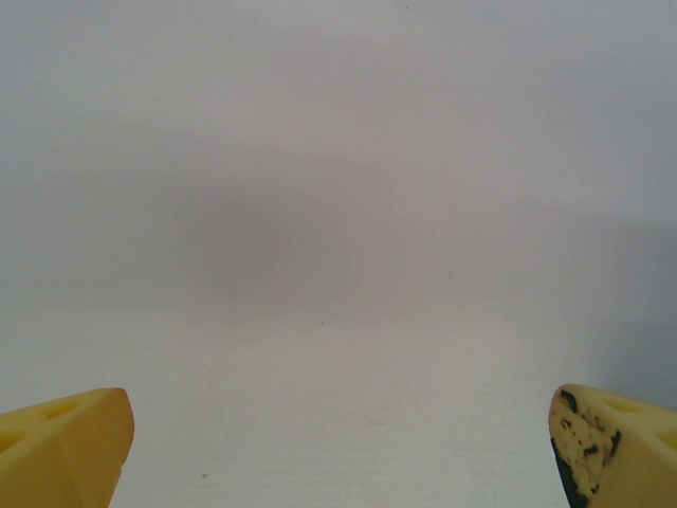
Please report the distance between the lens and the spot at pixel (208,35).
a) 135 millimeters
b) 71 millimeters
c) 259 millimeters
c

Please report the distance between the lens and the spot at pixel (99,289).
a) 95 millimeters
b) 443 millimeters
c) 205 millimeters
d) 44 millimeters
c

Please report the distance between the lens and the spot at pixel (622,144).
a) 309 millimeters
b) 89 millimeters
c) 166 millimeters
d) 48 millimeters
a

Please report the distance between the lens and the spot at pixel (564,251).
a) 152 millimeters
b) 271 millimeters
b

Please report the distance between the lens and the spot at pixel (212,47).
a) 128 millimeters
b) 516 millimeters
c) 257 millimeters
c

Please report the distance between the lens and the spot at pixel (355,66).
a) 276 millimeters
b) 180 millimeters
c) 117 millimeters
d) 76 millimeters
a

